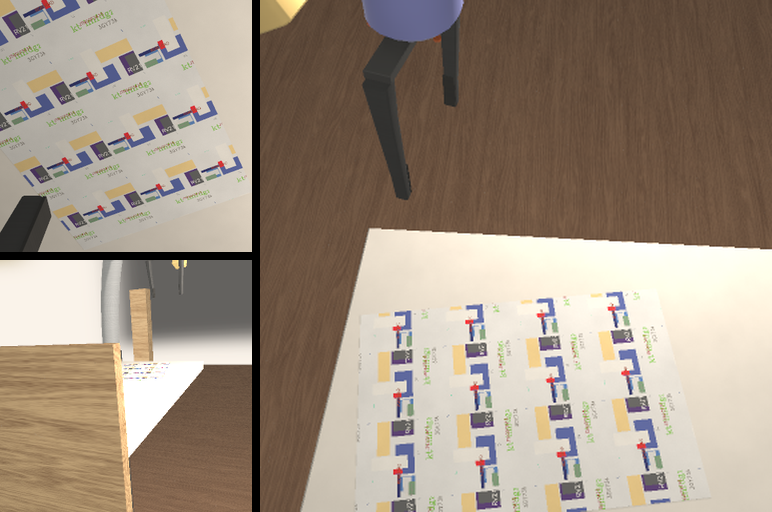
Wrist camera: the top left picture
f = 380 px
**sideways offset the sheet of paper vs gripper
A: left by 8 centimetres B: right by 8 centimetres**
A

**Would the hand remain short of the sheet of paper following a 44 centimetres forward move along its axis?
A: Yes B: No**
B

